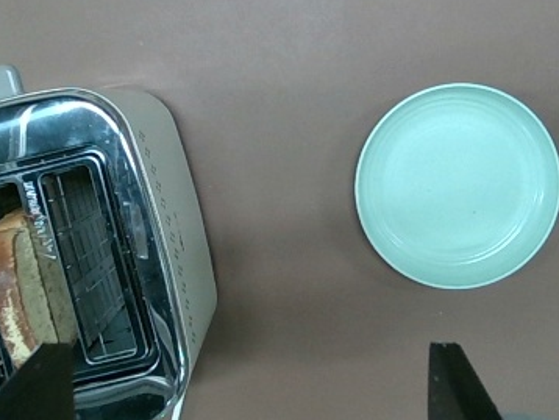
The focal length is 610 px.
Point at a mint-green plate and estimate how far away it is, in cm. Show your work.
Pixel: (458, 175)
Edge pixels: (458, 83), (458, 288)
Size in pixels = 288 − 83 = 205 px
Physical size ≈ 19.9 cm
Distance = focal length × physical size / size in pixels = 610 × 19.9 / 205 = 59.2 cm
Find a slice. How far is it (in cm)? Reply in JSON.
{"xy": [27, 283], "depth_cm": 39.2}
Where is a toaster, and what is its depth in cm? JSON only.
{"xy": [92, 166], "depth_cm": 41.8}
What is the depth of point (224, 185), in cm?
60.0
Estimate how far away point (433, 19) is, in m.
0.59
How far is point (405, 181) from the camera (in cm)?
59.3
